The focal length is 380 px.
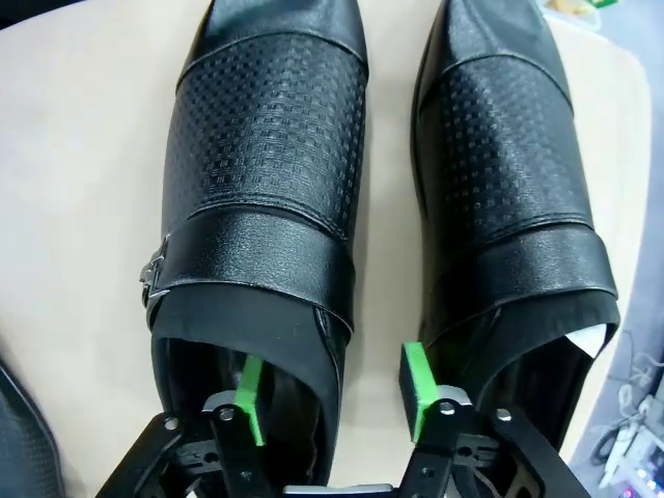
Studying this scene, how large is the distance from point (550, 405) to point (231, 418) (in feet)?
0.462

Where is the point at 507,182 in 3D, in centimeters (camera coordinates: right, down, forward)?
(6.4, -2.6, 12.5)

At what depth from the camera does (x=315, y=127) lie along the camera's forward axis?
0.127 m

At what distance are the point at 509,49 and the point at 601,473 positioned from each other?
7.825 ft

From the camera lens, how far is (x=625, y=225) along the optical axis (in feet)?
0.653

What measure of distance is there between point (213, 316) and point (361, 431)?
0.552 ft

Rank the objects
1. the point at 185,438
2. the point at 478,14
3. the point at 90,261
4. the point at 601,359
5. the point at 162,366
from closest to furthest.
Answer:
the point at 185,438 < the point at 162,366 < the point at 478,14 < the point at 90,261 < the point at 601,359

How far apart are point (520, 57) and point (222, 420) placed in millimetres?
175

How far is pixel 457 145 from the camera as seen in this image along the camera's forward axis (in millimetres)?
140

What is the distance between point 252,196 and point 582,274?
0.109m

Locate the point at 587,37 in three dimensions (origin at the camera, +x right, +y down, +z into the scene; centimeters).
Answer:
(15.9, -13.5, 16.7)

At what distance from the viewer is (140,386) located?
20.7 cm

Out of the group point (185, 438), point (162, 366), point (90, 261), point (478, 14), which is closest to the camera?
point (185, 438)

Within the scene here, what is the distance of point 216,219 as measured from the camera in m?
0.108

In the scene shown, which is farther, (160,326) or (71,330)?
(71,330)

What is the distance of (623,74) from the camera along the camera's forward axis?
173mm

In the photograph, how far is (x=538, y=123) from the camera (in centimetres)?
12.8

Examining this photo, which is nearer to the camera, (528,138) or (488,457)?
(488,457)

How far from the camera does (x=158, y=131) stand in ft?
0.560

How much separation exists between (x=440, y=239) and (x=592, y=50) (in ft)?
0.559

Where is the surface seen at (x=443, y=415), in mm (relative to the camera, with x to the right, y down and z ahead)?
(30, 44, 93)

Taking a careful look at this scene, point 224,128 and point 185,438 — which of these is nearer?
point 185,438

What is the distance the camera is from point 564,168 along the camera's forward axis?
0.124 meters
